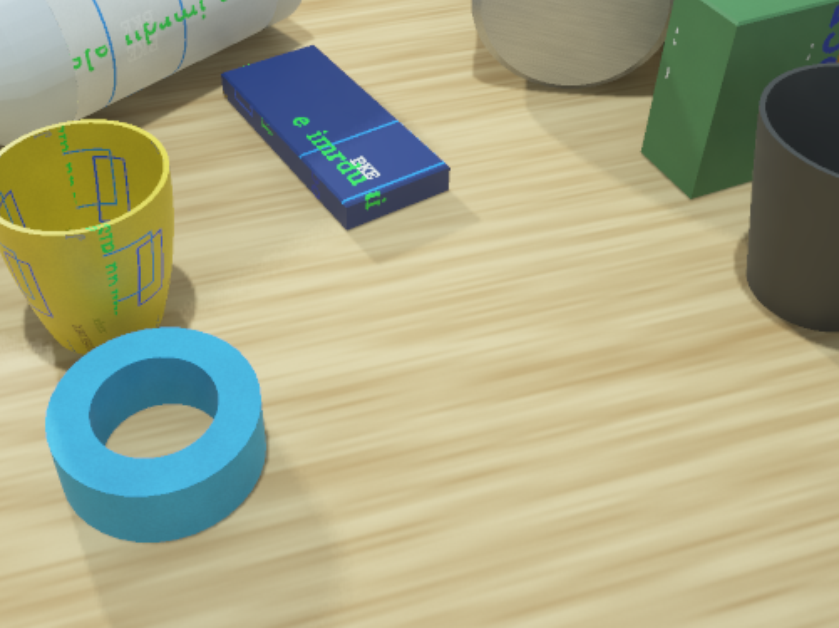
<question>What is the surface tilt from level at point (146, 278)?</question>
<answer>about 82 deg</answer>
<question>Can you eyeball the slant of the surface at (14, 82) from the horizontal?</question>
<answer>about 83 deg</answer>
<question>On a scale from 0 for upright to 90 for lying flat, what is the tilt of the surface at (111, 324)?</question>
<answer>about 12 deg</answer>
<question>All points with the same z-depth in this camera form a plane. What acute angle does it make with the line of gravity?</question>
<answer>about 46 deg</answer>
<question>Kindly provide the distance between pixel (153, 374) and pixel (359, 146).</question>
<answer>about 0.116m</answer>
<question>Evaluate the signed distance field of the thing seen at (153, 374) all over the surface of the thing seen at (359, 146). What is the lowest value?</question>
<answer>about 0.072m</answer>
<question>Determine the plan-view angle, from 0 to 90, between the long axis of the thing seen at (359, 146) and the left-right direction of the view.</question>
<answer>about 56 deg</answer>
